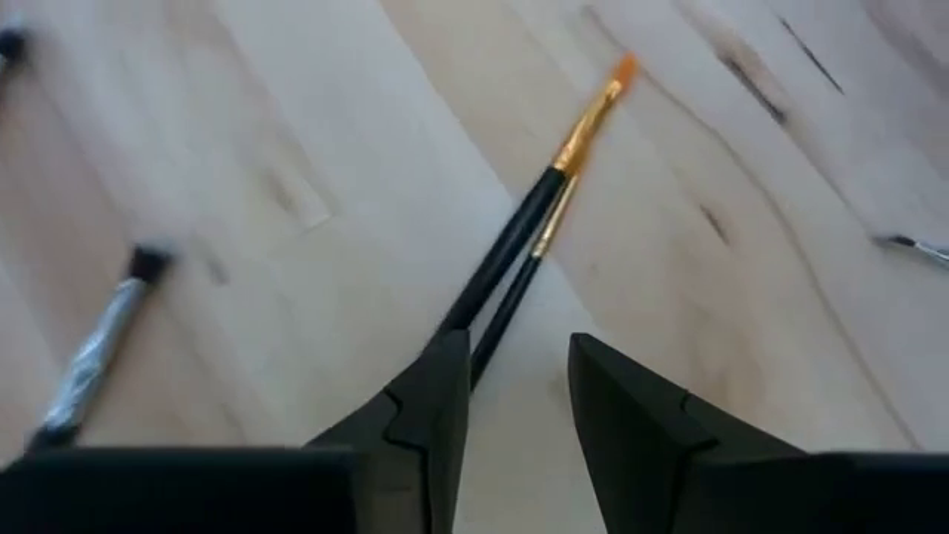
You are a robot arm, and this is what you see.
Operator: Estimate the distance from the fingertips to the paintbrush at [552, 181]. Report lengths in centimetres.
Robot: Around 5.3 centimeters
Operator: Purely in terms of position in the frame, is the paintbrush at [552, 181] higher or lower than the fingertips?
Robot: Higher
